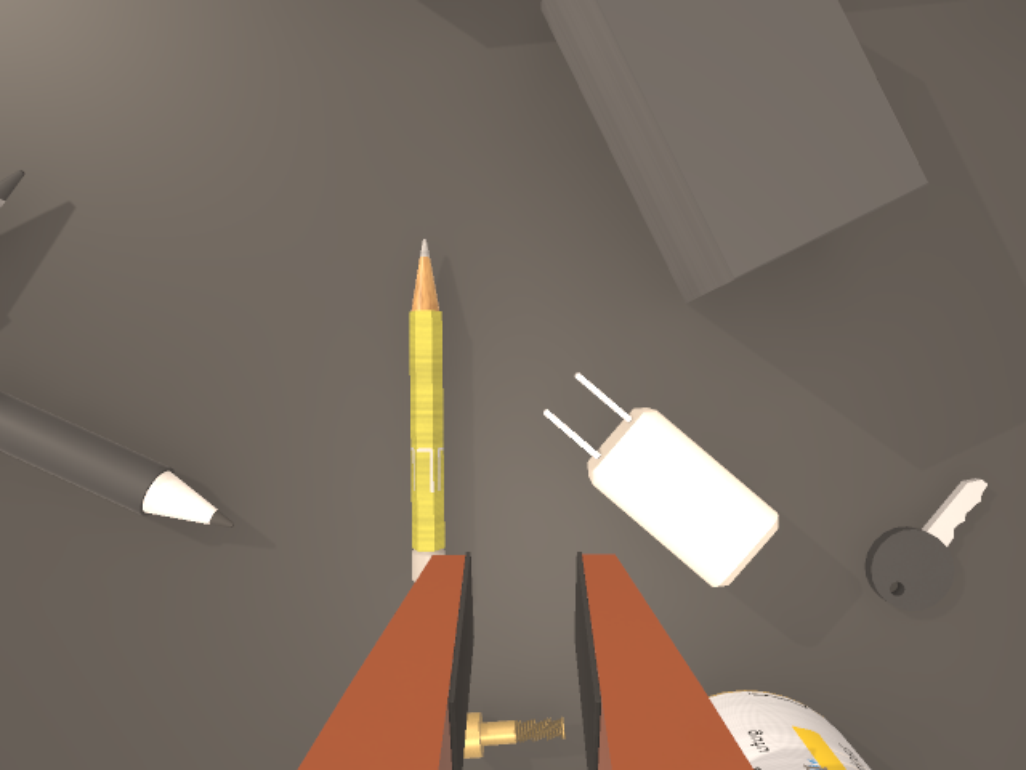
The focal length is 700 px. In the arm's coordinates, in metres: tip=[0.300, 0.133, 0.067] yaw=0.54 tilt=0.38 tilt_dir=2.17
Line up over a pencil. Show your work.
Pencil: at (427, 419)
Going straight down, the gripper lands at: (530, 500)
Offset right in the image ≈ -0.029 m
Offset up in the image ≈ 0.024 m
Image right, in the arm's axes = (cos(yaw), sin(yaw)) = (cos(0.54), sin(0.54)) = (0.858, 0.514)
Image up, in the arm's axes = (-sin(yaw), cos(yaw)) = (-0.514, 0.858)
Move = offset right · image right + offset up · image up = -0.029 · (0.858, 0.514) + 0.024 · (-0.514, 0.858) = (-0.037, 0.006) m
New position = tip + move = (0.300, 0.133) + (-0.037, 0.006) = (0.263, 0.139) m
Distance to move = √((-0.037)² + 0.006²) = 0.037 m
Lined up before the move (within 0.02 m)? 0.037 ≥ 0.02, so no
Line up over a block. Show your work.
Block: at (736, 124)
Going straight down, the gripper lands at: (530, 500)
Offset right in the image ≈ 0.044 m
Offset up in the image ≈ 0.088 m
Image right, in the arm's axes = (cos(yaw), sin(yaw)) = (cos(0.54), sin(0.54)) = (0.858, 0.514)
Image up, in the arm's axes = (-sin(yaw), cos(yaw)) = (-0.514, 0.858)
Move = offset right · image right + offset up · image up = 0.044 · (0.858, 0.514) + 0.088 · (-0.514, 0.858) = (-0.007, 0.098) m
New position = tip + move = (0.300, 0.133) + (-0.007, 0.098) = (0.293, 0.231) m
Distance to move = √((-0.007)² + 0.098²) = 0.098 m
Lined up before the move (within 0.02 m)? 0.098 ≥ 0.02, so no
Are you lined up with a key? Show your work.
Key: at (920, 554)
Going straight down, the gripper lands at: (530, 500)
Offset right in the image ≈ 0.107 m
Offset up in the image ≈ -0.014 m
Image right, in the arm's axes = (cos(yaw), sin(yaw)) = (cos(0.54), sin(0.54)) = (0.858, 0.514)
Image up, in the arm's axes = (-sin(yaw), cos(yaw)) = (-0.514, 0.858)
Move = offset right · image right + offset up · image up = 0.107 · (0.858, 0.514) + (-0.014) · (-0.514, 0.858) = (0.099, 0.043) m
New position = tip + move = (0.300, 0.133) + (0.099, 0.043) = (0.399, 0.176) m
Distance to move = √(0.099² + 0.043²) = 0.108 m
Lined up (within 0.02 m)? 0.108 ≥ 0.02, so no
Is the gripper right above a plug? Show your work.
Plug: at (677, 493)
Going straight down, the gripper lands at: (530, 500)
Offset right in the image ≈ 0.036 m
Offset up in the image ≈ 0.006 m
Image right, in the arm's axes = (cos(yaw), sin(yaw)) = (cos(0.54), sin(0.54)) = (0.858, 0.514)
Image up, in the arm's axes = (-sin(yaw), cos(yaw)) = (-0.514, 0.858)
Move = offset right · image right + offset up · image up = 0.036 · (0.858, 0.514) + 0.006 · (-0.514, 0.858) = (0.028, 0.024) m
New position = tip + move = (0.300, 0.133) + (0.028, 0.024) = (0.328, 0.157) m
Distance to move = √(0.028² + 0.024²) = 0.037 m
Lined up (within 0.02 m)? 0.037 ≥ 0.02, so no
